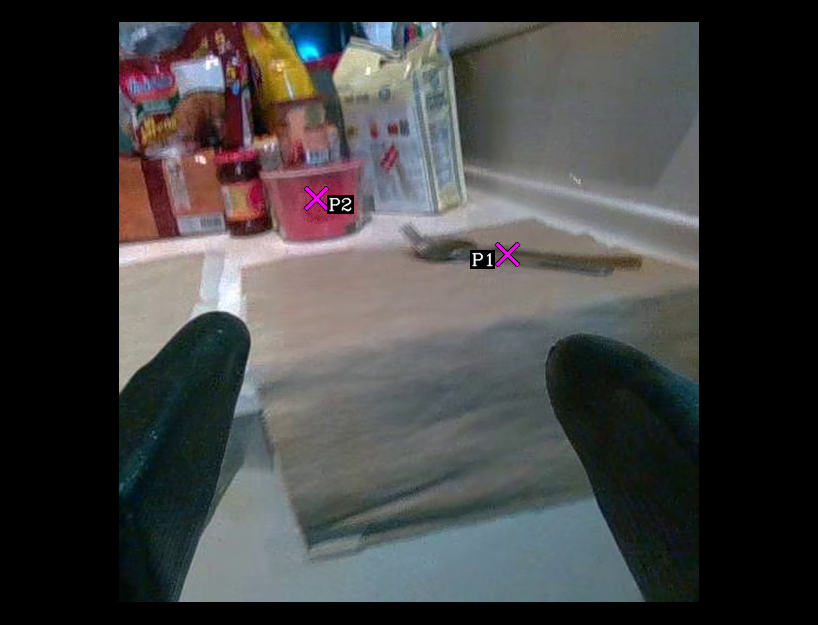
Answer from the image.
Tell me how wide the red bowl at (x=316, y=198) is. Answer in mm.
approx. 108 mm
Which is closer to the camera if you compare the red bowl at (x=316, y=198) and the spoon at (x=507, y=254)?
the spoon
